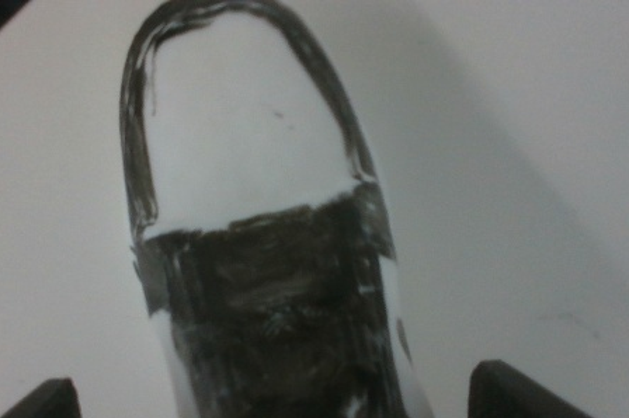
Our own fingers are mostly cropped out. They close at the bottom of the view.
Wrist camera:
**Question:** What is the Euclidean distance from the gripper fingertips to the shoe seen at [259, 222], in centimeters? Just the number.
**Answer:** 4.2

